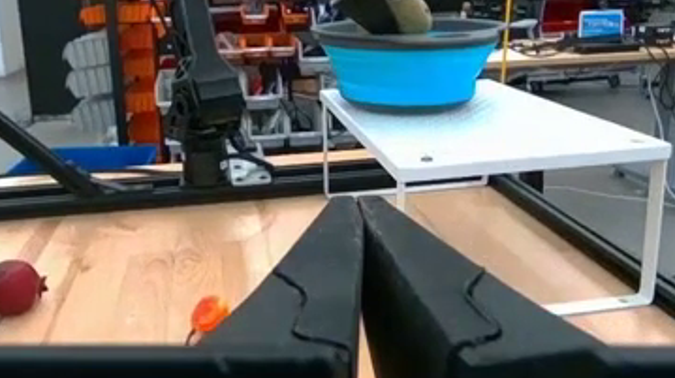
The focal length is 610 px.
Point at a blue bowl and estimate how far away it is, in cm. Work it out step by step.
Pixel: (401, 72)
Edges: (331, 63), (484, 63)
Apparent size = 484 − 331 = 153 px
Actual size ≈ 14.6 cm
Distance from the camera = focal length × actual size ÷ apparent size = 610 × 14.6 ÷ 153 = 58.2 cm
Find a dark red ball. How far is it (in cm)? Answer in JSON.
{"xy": [14, 288], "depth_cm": 50.8}
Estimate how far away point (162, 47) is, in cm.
262.9
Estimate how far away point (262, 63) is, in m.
2.344
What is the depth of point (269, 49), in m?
2.304
